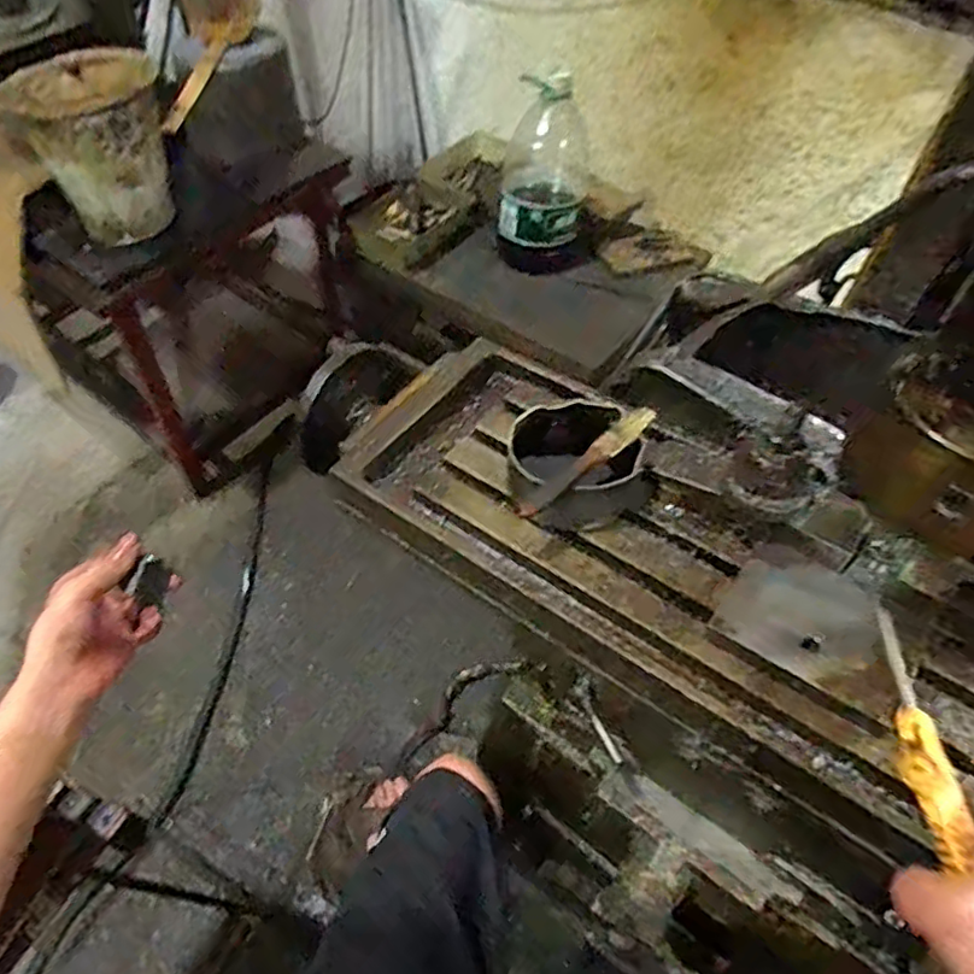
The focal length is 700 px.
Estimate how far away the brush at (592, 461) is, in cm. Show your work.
Edge pixels: (522, 516), (651, 409)
Actual size across the view ≈ 13.7 cm
Apparent size = sqrt((651 - 522)^2 + (516 - 409)^2) = 168 px
Distance = focal length * actual size / apparent size = 700 * 13.7 / 168 = 57.1 cm
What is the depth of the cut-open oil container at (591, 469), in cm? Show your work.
Edge pixels: (507, 465), (641, 465)
Actual size across the view ≈ 11.6 cm
Apparent size = 641 - 507 = 134 px
Distance = focal length * actual size / apparent size = 700 * 11.6 / 134 = 60.6 cm
